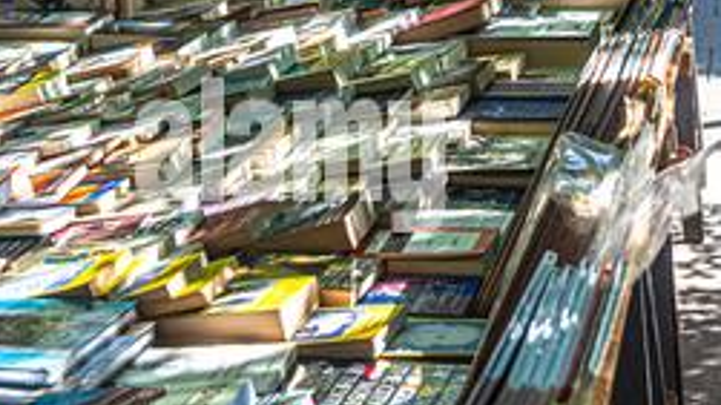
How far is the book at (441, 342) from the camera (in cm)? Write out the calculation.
Opposite edges: (388, 338), (483, 340)
True size ≈ 15.6 cm
Size in pixels = √((483 - 388)² + (340 - 338)²) = 95 px
Focal length ≈ 1830 px
Depth = focal length × true size / size in pixels = 1830 × 15.6 / 95 = 300.5 cm
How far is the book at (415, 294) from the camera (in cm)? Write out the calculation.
Opposite edges: (364, 297), (477, 296)
True size ≈ 19.7 cm
Size in pixels = √((477 - 364)² + (297 - 296)²) = 113 px
Depth = focal length × true size / size in pixels = 1830 × 19.7 / 113 = 319.0 cm
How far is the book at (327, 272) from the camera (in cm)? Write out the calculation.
Opposite edges: (248, 271), (378, 273)
True size ≈ 23.4 cm
Size in pixels = √((378 - 248)² + (273 - 271)²) = 130 px
Depth = focal length × true size / size in pixels = 1830 × 23.4 / 130 = 329.4 cm
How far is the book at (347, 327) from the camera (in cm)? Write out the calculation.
Opposite edges: (296, 334), (390, 329)
True size ≈ 15.4 cm
Size in pixels = √((390 - 296)² + (334 - 329)²) = 94 px
Depth = focal length × true size / size in pixels = 1830 × 15.4 / 94 = 299.8 cm
